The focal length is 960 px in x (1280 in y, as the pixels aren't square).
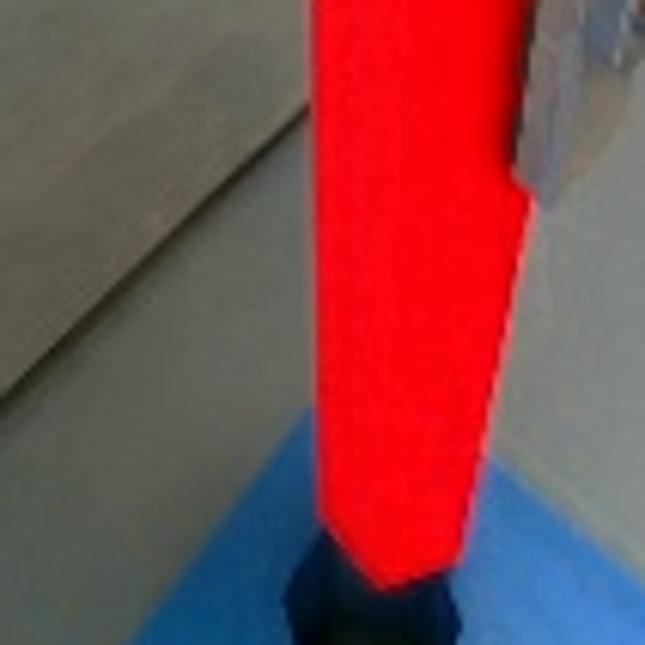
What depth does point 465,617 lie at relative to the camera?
239 mm

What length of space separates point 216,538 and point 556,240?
178mm

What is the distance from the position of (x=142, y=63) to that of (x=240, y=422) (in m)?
0.107

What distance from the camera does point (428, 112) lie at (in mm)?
130

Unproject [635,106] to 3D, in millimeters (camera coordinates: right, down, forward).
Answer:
(137, -71, 403)

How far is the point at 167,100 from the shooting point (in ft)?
1.173

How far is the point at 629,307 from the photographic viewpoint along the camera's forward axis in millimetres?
352

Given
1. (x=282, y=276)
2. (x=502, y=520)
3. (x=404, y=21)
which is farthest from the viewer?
(x=282, y=276)

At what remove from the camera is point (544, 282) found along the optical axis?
35.7cm

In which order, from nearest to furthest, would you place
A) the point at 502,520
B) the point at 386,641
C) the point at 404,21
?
the point at 404,21 → the point at 502,520 → the point at 386,641

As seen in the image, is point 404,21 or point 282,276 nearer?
point 404,21

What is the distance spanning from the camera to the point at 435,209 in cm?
14.3

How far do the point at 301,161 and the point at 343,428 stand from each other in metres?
0.205

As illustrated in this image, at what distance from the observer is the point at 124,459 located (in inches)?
12.62

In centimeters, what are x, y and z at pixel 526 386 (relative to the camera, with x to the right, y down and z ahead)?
(7.2, 1.7, 33.4)

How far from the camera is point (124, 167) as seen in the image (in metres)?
0.348

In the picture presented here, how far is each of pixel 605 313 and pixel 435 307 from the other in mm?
210

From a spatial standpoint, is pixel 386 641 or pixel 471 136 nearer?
pixel 471 136

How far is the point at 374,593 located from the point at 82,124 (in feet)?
0.530

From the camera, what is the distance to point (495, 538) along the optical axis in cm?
24.9

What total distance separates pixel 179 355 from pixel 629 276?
0.170 m

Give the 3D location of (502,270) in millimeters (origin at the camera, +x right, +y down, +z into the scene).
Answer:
(31, -7, 161)
